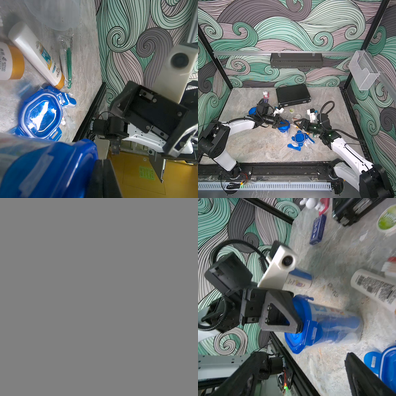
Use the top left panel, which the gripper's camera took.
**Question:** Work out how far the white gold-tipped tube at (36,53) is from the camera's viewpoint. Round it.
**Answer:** 17 cm

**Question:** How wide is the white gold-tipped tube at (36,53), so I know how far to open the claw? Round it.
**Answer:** 3 cm

